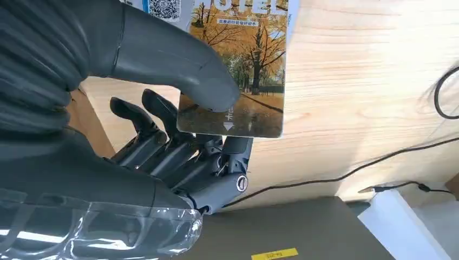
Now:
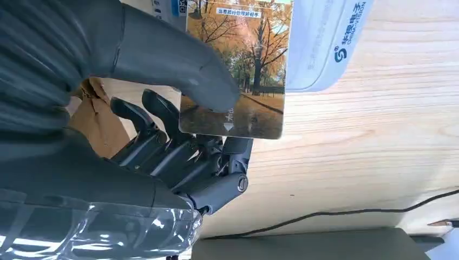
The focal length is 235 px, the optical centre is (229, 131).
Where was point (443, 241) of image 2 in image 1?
[369, 204]
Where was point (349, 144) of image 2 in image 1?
[292, 125]
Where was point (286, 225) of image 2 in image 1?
[247, 199]
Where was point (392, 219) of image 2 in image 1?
[331, 188]
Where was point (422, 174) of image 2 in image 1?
[349, 148]
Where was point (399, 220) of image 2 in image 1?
[337, 189]
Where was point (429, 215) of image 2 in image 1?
[358, 183]
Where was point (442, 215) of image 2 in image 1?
[367, 183]
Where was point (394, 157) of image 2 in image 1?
[327, 134]
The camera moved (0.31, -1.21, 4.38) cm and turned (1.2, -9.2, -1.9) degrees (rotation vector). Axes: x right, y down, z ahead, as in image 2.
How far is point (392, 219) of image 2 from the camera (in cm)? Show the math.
Same point in image 1: (331, 188)
Lens distortion: small
Without the rotation = (331, 188) rotated by (-1.2, 9.2, 1.9) degrees = (378, 203)
Shift in y = 203 - 219 = -16 px
Pixels from centre = 203 - 131 = 72 px
Depth = (focal length × move down - pixels from centre × move ahead) / shift = (235 × (-1.21) - 72 × 4.38) / (-16) = (-284.35 - 315.36) / (-16) = -599.71 / (-16) = 37.5 cm
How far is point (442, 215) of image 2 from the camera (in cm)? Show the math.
Same point in image 1: (367, 183)
Lens distortion: small
Without the rotation = (367, 183) rotated by (-1.2, 9.2, 1.9) degrees = (422, 201)
Shift in x = 422 - 442 = -20 px
Pixels from centre = 422 - 229 = 193 px
Depth = (focal length × move right - pixels from centre × move ahead) / shift = (235 × 0.31 - 193 × 4.38) / (-20) = (72.85 - 845.34) / (-20) = -772.49 / (-20) = 38.6 cm
